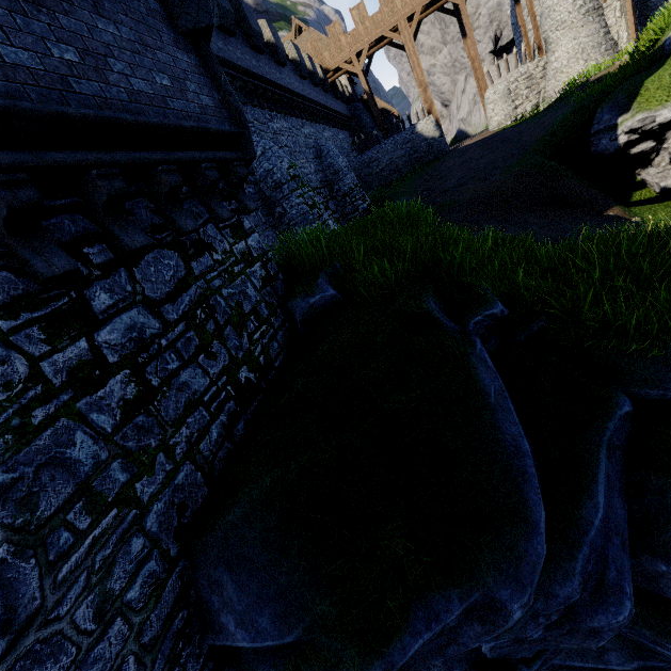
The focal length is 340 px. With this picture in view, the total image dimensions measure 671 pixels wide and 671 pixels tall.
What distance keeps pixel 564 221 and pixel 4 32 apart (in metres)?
13.5

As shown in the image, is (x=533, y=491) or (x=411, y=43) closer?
(x=533, y=491)

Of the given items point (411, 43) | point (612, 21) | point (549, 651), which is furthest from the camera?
point (411, 43)

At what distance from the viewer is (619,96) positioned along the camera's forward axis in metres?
12.5

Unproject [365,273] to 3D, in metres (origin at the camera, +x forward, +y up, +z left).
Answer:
(6.26, 1.14, -0.55)

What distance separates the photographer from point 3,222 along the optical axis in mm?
2817

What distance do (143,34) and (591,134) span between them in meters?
16.2

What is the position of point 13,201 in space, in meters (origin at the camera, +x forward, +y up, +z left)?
(2.77, 1.09, 2.60)

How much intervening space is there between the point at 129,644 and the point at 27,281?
319cm

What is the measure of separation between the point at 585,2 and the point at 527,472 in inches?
1169

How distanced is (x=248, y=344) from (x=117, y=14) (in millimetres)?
4578

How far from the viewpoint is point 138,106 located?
419cm

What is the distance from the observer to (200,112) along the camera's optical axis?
5.36 metres

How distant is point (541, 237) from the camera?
970 cm

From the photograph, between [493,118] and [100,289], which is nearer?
[100,289]

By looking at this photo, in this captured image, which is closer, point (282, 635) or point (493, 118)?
point (282, 635)

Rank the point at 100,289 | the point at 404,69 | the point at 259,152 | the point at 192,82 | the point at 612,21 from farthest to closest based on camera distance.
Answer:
the point at 404,69
the point at 612,21
the point at 259,152
the point at 192,82
the point at 100,289

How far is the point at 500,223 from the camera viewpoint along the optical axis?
464 inches

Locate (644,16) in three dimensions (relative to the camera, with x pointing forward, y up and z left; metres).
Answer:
(25.35, 23.78, -23.06)

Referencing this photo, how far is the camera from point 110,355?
343 centimetres

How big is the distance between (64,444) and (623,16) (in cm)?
3263

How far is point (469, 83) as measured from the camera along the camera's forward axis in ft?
170

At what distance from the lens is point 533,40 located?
23.5 metres
